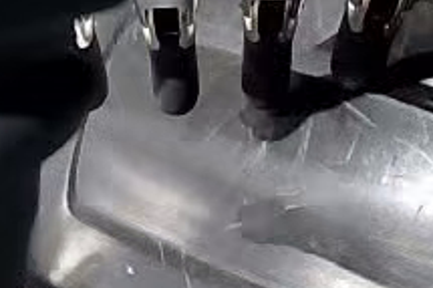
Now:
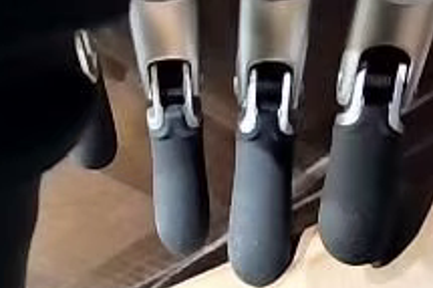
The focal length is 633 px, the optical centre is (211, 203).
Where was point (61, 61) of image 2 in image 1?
on the gripper
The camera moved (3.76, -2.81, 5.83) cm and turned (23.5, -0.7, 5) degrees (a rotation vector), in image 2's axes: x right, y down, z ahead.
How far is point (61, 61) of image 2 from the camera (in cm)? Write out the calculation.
Match in image 1: it moves with the camera, so can't triangulate
Depth ≈ 6.2 cm
